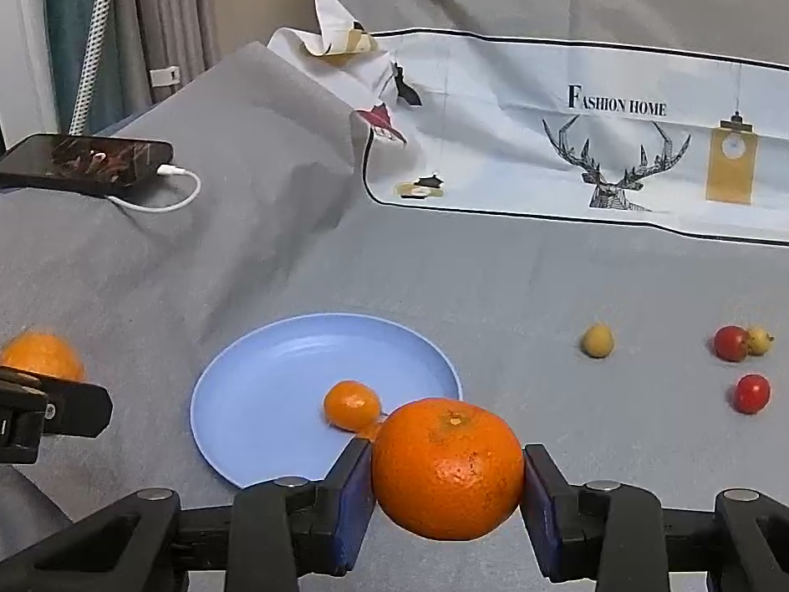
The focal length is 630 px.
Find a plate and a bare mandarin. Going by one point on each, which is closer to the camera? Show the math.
Plate: pixel (280, 393), depth ≈ 47.1 cm
Bare mandarin: pixel (449, 470), depth ≈ 12.4 cm
Comparison: 12.4 < 47.1
Closer to the camera: bare mandarin
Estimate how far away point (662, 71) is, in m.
0.71
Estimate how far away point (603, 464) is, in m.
0.43
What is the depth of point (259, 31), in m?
1.09
